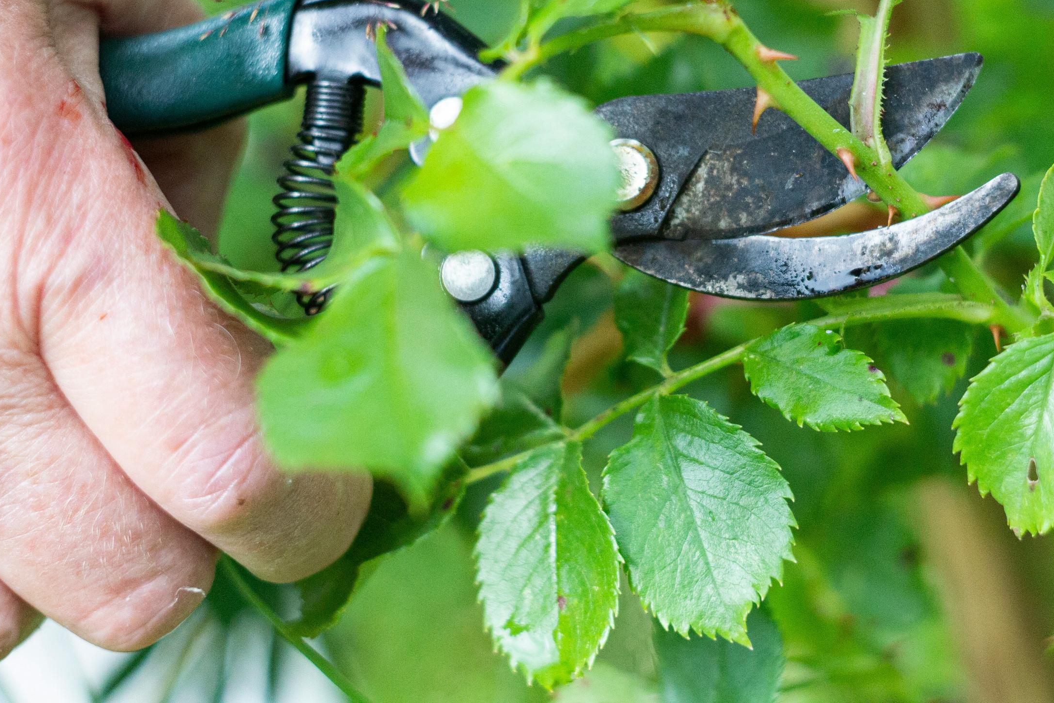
Measure the straight-line distance from the black metal blade near (x=818, y=255) to the coil spring near (x=315, y=181). approximately 76 mm
open gripper how much for the coil spring? approximately 8 mm
Give the true size of the black metal blade near (x=818, y=255) along its longest axis. approximately 52 mm
